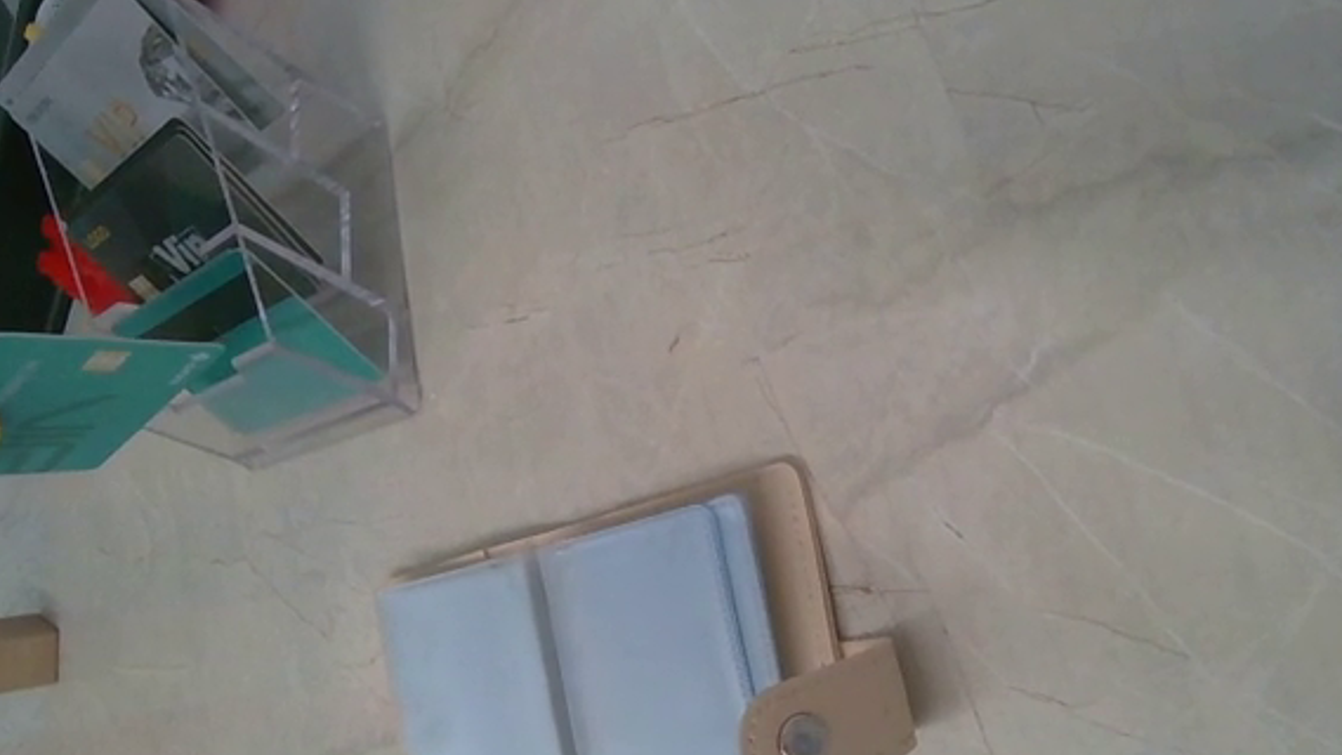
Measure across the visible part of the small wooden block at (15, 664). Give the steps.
True span ≈ 3.6 cm
Opposite edges: (15, 619), (15, 690)
Apparent span = 690 − 619 = 71 px
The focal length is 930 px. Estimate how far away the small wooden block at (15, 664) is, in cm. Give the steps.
Depth = focal length × true span ÷ apparent span = 930 × 3.6 ÷ 71 = 47.2 cm
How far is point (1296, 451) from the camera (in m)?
0.150
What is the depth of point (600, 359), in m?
0.241
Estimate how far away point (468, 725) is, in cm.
26.2
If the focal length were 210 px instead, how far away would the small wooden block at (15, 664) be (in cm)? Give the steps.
Depth = focal length × true span ÷ apparent span = 210 × 3.6 ÷ 71 = 10.6 cm
